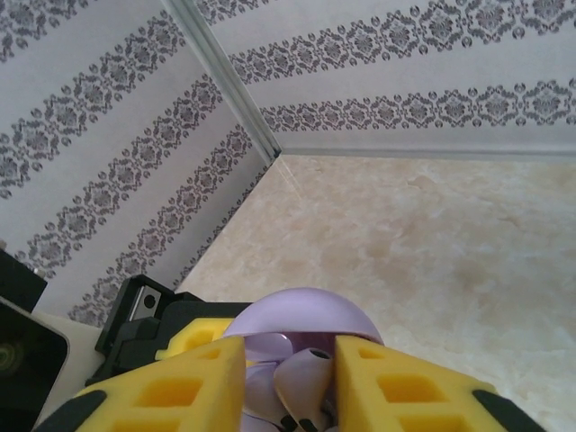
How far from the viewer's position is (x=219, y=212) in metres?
0.83

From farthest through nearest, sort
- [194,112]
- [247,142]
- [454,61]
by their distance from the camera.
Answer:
[247,142]
[194,112]
[454,61]

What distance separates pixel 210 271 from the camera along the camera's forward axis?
2.248 feet

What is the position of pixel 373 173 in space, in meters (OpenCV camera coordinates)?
(0.157, -0.086, 0.655)

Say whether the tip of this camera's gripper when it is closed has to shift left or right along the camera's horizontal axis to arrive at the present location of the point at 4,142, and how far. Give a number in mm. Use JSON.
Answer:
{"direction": "left", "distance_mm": 423}

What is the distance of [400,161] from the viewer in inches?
25.28

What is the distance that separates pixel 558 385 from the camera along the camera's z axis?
0.33 metres

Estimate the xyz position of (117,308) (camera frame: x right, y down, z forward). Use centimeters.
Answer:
(-7.3, 3.8, 15.0)

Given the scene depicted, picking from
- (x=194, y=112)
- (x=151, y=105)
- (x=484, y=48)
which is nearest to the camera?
(x=484, y=48)

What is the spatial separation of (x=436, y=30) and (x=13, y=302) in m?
0.55

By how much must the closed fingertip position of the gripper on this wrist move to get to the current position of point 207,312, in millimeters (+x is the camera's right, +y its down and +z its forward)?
(-30, -2, 35)

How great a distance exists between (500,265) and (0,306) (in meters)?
0.48

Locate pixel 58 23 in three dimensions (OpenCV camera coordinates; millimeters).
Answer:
(-359, -307, 548)

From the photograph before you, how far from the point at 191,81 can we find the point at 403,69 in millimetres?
424

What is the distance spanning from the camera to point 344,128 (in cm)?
72.4

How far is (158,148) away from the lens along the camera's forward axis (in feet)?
2.30

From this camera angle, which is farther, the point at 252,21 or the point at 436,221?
the point at 252,21

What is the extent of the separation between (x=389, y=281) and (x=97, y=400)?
46.7 centimetres

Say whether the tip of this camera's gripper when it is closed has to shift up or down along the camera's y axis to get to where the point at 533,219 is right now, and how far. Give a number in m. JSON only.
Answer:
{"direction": "up", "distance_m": 0.036}

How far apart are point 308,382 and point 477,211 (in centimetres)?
49.1

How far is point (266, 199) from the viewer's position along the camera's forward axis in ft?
2.48

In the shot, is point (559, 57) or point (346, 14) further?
point (346, 14)

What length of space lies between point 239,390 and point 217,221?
758mm

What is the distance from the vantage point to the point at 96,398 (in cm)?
6.2

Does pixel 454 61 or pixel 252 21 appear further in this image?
pixel 252 21

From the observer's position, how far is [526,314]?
0.39 meters

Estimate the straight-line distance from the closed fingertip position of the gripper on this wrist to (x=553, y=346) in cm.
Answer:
38.7
